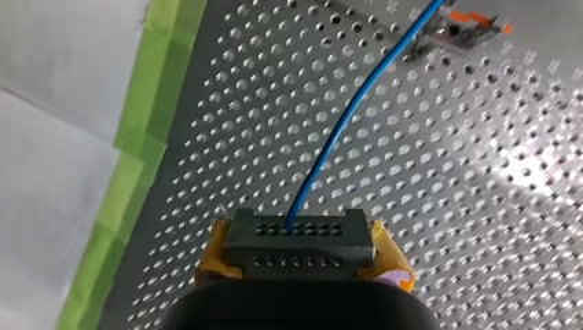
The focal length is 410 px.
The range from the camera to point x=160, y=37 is 385 mm.
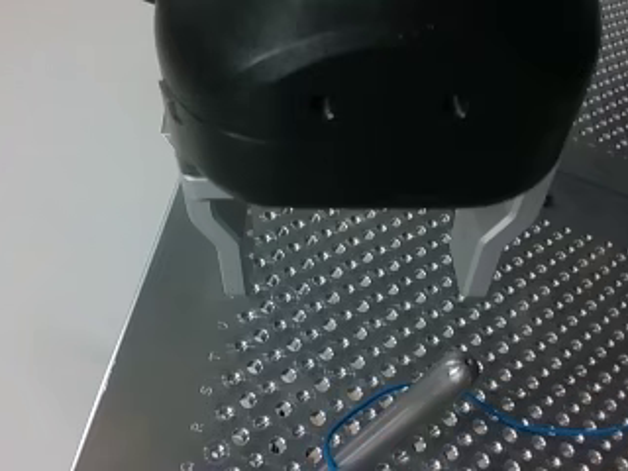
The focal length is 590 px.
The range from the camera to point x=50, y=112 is 399 mm.
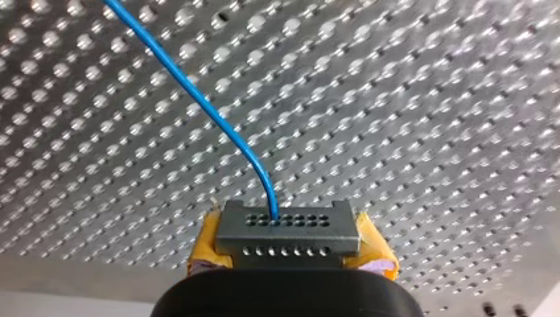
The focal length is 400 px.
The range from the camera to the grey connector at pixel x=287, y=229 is 116 mm.
